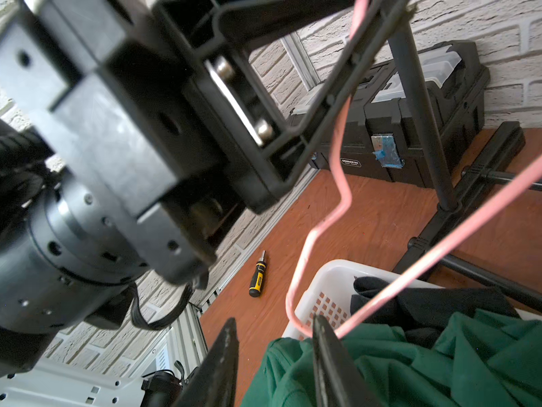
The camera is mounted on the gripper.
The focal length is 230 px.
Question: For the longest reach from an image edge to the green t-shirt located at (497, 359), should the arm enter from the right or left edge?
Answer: left

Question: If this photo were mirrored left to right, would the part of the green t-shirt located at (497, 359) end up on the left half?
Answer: yes

